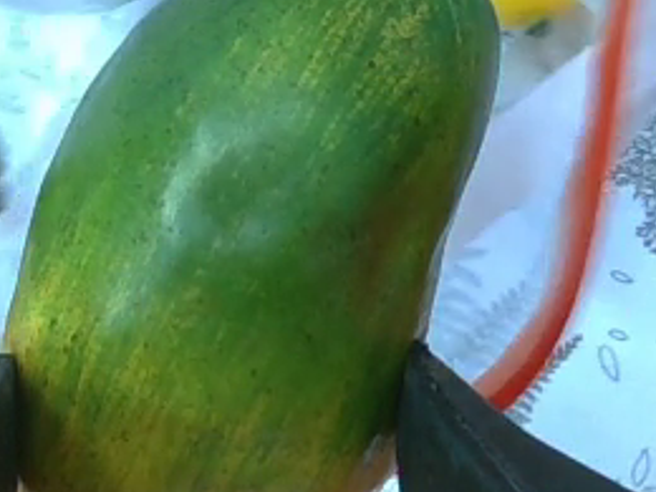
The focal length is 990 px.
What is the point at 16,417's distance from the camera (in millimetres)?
128

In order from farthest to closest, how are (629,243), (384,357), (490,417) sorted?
(629,243), (384,357), (490,417)

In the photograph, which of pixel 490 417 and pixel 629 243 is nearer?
pixel 490 417

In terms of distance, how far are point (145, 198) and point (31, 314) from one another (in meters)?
0.025

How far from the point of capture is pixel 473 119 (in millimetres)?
137

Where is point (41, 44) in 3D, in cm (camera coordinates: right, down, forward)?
(-12.7, -9.0, 43.0)

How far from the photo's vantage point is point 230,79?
12.3 cm

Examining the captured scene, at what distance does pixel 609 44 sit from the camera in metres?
0.269

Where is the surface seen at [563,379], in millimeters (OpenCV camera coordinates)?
(65, 37, 284)

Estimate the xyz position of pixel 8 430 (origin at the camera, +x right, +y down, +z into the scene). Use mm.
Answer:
(-41, 24, 123)

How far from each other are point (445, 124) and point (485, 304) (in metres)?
0.172

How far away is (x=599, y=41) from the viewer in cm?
27.0

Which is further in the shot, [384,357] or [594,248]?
[594,248]

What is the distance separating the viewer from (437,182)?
0.439 ft

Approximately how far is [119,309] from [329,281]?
27mm

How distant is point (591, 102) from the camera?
274 millimetres

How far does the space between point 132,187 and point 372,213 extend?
3.0 centimetres

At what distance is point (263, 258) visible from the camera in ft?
0.403

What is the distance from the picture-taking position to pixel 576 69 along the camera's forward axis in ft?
0.903

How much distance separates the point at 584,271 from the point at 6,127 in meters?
0.286

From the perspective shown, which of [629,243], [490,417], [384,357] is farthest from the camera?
[629,243]
